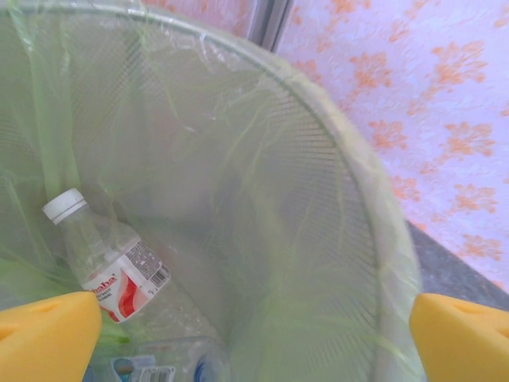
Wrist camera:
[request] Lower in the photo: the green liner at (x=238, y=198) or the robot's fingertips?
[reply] the robot's fingertips
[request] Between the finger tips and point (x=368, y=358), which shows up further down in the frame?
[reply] point (x=368, y=358)
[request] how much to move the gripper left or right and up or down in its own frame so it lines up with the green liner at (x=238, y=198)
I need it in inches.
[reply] left: 0.5 in / down: 1.6 in
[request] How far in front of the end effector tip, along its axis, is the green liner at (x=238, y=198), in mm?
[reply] 152 mm
